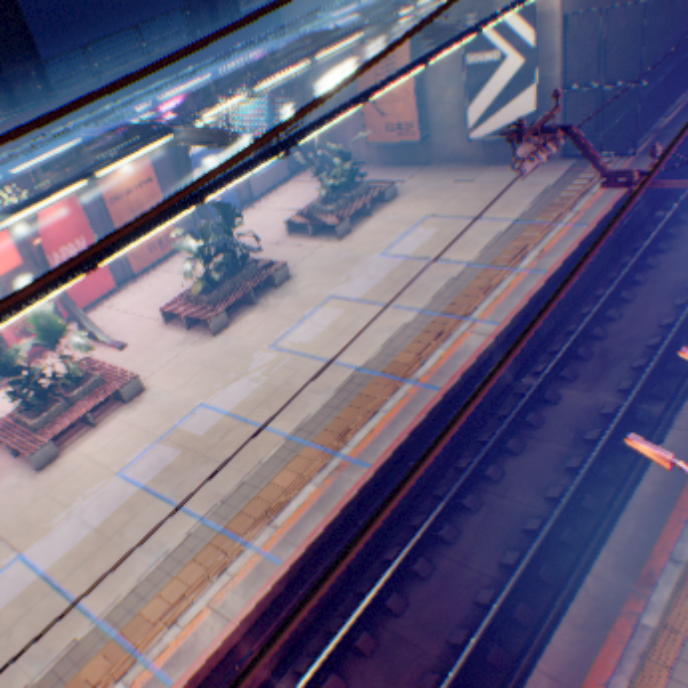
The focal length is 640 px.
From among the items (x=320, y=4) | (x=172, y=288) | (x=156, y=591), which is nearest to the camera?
(x=156, y=591)

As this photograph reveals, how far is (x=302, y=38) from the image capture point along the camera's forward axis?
756 inches

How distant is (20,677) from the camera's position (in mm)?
10597

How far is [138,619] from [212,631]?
5.25 feet

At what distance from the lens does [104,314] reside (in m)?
23.5

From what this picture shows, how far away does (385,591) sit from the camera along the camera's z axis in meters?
12.4

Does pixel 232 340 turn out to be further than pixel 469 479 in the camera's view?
Yes

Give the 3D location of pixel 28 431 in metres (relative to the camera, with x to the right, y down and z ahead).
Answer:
(-8.78, 2.45, 16.45)

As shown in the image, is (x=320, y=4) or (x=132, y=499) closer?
(x=132, y=499)

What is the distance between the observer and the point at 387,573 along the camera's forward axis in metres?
12.6

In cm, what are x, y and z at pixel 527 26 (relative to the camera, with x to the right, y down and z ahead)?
(583, -1042, 2372)

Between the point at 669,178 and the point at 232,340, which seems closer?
the point at 232,340

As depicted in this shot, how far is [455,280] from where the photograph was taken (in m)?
20.3

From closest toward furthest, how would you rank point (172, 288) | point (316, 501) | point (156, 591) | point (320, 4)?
point (156, 591)
point (316, 501)
point (172, 288)
point (320, 4)

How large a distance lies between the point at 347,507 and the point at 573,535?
436 centimetres

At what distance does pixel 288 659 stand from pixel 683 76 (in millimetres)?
30435

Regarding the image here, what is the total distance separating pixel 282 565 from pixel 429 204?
674 inches

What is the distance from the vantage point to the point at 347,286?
21.3 meters

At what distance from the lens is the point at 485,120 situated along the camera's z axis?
85.9ft

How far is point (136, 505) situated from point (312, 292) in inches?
389

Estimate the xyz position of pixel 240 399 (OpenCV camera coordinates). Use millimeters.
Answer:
(-2870, 1558, 16970)

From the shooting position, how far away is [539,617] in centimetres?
1184

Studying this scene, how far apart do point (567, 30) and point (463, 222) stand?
7.45 metres
